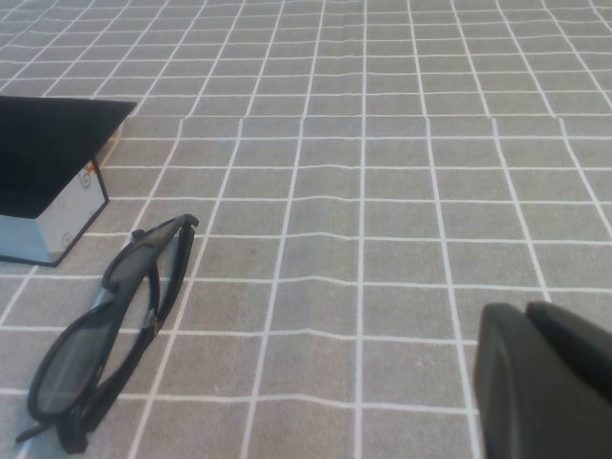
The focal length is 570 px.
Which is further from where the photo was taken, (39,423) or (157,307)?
(157,307)

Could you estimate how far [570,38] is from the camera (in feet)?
1.94

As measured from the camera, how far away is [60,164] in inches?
13.93

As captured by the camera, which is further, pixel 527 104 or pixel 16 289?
pixel 527 104

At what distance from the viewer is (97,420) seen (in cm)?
25.2

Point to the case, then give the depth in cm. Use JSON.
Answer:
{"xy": [48, 163], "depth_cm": 35.6}

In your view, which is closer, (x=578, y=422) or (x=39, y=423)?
(x=578, y=422)

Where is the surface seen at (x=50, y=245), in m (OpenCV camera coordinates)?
(-0.145, 0.005, 0.339)

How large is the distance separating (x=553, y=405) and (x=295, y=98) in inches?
18.30

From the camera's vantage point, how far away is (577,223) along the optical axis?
0.36 meters

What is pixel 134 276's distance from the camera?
287mm

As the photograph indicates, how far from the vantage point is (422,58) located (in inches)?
22.22

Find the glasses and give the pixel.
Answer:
(116,321)

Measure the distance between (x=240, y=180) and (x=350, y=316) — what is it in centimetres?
14.9

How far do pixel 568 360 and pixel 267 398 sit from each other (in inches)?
7.77

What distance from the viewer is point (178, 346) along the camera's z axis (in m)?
0.29

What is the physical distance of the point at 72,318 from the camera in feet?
1.01

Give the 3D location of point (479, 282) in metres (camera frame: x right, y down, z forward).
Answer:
(0.101, 0.026, 0.323)

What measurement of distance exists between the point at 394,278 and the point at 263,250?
8.0cm
